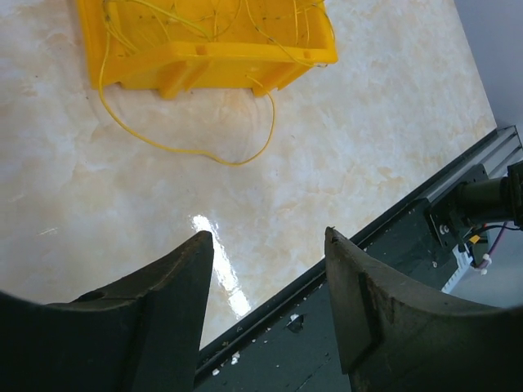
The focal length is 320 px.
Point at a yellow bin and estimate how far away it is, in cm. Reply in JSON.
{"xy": [169, 45], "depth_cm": 18.5}
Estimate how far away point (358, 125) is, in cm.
38.6
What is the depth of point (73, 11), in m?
0.229
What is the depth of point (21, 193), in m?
0.198
